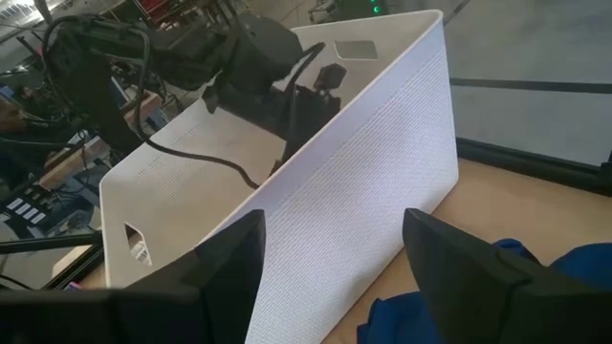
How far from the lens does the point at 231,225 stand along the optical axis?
8.7cm

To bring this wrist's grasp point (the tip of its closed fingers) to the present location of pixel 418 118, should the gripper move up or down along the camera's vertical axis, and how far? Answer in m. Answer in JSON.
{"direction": "up", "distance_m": 0.068}

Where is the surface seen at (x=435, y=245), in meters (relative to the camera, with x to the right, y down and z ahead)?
(0.035, 0.021, 0.083)

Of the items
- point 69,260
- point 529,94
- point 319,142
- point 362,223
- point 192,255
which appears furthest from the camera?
point 529,94

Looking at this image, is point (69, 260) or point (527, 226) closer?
point (527, 226)

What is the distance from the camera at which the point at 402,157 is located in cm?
30.5

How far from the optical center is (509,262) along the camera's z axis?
6.7 cm

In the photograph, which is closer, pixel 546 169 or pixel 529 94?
pixel 546 169

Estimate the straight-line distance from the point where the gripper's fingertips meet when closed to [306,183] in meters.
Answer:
0.134

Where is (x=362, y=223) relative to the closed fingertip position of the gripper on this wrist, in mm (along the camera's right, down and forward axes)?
(46, 36, 195)

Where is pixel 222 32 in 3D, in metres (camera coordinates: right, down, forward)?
(-0.093, -0.154, 0.345)

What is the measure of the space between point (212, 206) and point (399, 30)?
0.398m

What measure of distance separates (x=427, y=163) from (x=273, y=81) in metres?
0.194

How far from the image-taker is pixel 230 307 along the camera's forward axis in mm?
68

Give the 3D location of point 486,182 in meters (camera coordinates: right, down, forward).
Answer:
(0.225, 0.018, 0.380)

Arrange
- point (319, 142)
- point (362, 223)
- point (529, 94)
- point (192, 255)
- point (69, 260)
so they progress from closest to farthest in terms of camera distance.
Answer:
point (192, 255)
point (319, 142)
point (362, 223)
point (69, 260)
point (529, 94)

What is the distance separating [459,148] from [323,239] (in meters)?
0.261

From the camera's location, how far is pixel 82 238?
697 mm

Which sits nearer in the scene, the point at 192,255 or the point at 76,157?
the point at 192,255

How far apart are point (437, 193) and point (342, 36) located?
0.239 metres

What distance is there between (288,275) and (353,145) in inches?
4.95

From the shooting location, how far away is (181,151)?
477 millimetres

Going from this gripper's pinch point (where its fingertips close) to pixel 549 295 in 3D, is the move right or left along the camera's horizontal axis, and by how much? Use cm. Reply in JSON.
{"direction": "right", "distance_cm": 3.2}

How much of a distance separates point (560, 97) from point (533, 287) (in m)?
1.814

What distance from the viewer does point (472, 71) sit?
1.861 metres

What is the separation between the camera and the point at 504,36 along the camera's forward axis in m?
1.952

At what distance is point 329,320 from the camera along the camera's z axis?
1.091 ft
